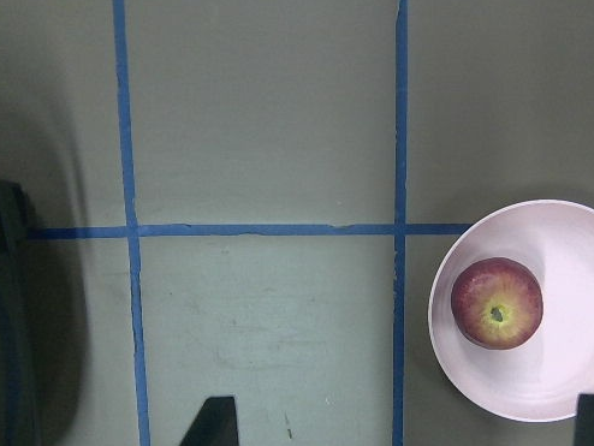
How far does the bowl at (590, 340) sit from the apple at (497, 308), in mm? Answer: About 131 millimeters.
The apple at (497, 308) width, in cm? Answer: About 7.1 centimeters.
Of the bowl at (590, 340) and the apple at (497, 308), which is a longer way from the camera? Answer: The bowl.
